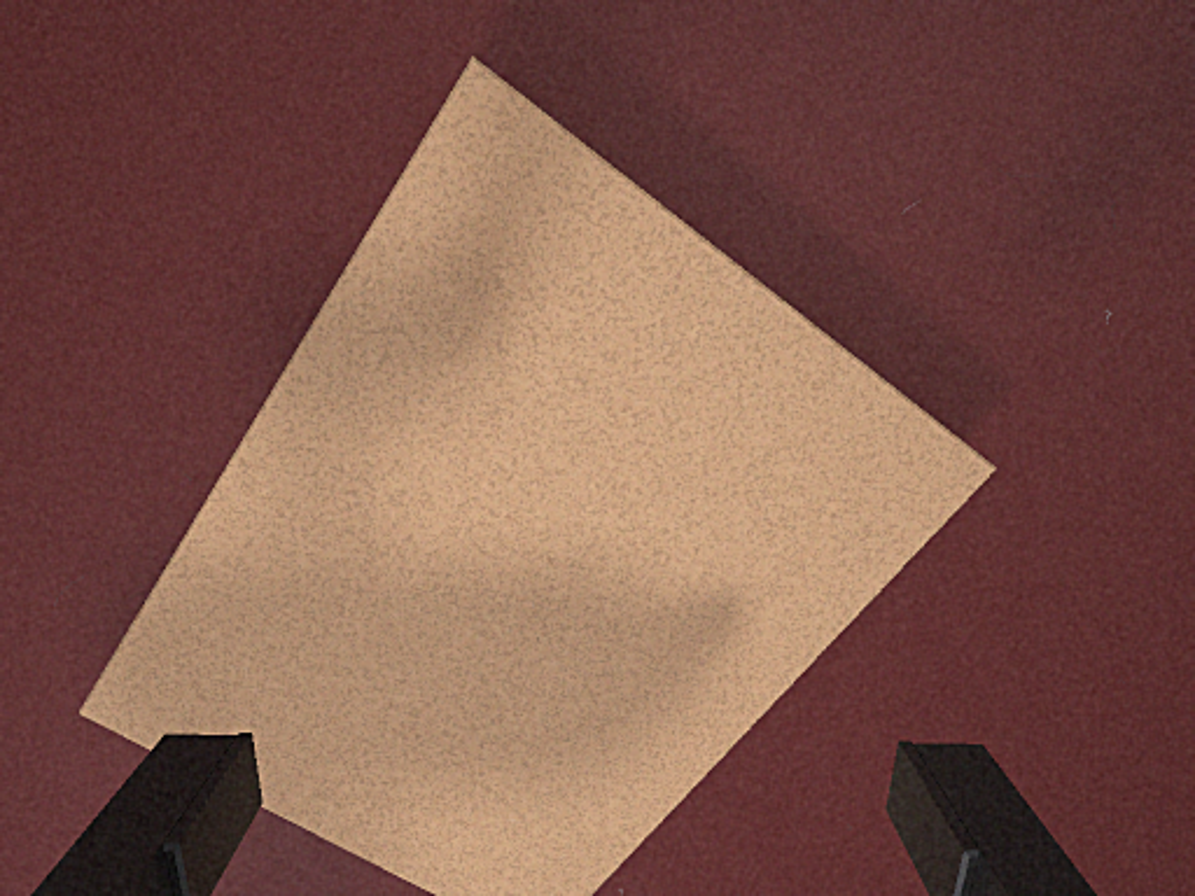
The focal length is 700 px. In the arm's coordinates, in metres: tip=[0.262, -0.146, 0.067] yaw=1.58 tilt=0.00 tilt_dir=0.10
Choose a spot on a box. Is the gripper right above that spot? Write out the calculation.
Box: pixel (528, 523)
Where the gripper would land: (581, 557)
Offset right in the picture ≈ -0.013 m
Offset up in the picture ≈ 0.009 m
Picture right, in the arm's axes = (cos(yaw), sin(yaw)) = (cos(1.58), sin(1.58)) = (-0.009, 1.000)
Picture up, in the arm's axes = (-sin(yaw), cos(yaw)) = (-1.000, -0.009)
Move = offset right · picture right + offset up · picture up = -0.013 · (-0.009, 1.000) + 0.009 · (-1.000, -0.009) = (-0.009, -0.013) m
New position = tip + move = (0.262, -0.146) + (-0.009, -0.013) = (0.253, -0.159) m
Length of the move = √((-0.009)² + (-0.013)²) = 0.016 m
Lined up (within 0.02 m)? 0.016 < 0.02, so yes
